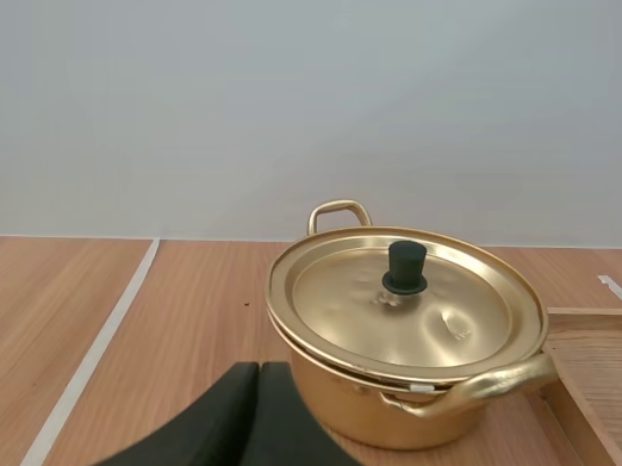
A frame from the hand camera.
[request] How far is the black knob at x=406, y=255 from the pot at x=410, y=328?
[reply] A straight line from the black knob at x=406, y=255 to the pot at x=410, y=328 would be 4.4 cm long.
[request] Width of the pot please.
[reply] The physical width of the pot comes out to 15.6 cm.
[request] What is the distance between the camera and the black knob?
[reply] The camera's distance to the black knob comes out to 27.1 cm.
